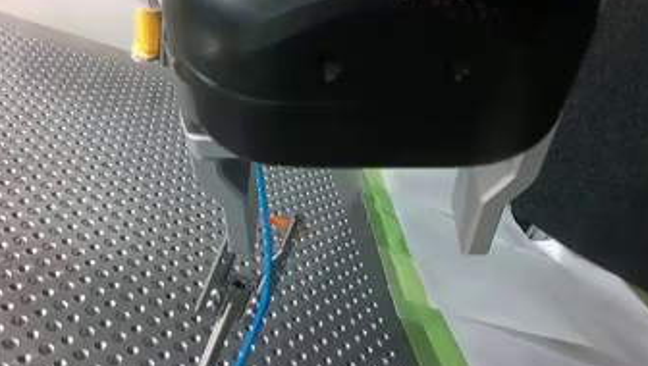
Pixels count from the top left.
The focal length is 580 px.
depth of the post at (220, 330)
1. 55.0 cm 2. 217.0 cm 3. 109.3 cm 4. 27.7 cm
4
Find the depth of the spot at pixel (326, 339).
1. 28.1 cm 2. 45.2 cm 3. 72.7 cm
2
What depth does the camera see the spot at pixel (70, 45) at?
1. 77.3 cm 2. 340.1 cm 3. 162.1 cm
1
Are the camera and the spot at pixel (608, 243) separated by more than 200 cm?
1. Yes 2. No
2
